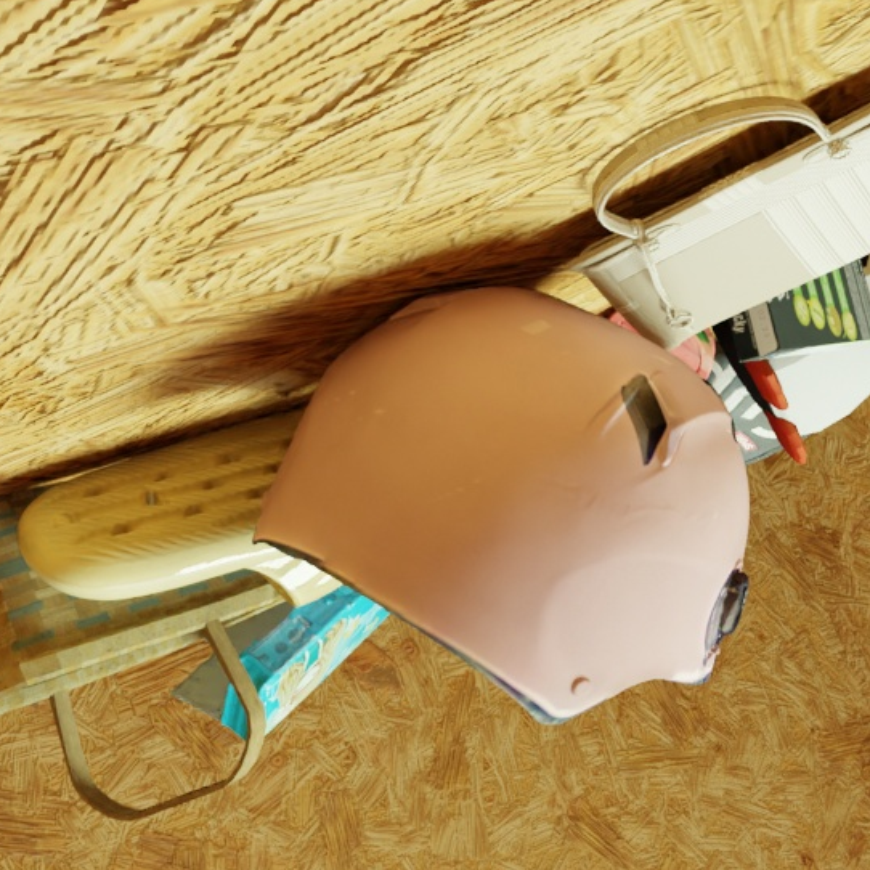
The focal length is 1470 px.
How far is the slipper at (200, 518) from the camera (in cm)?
81.0
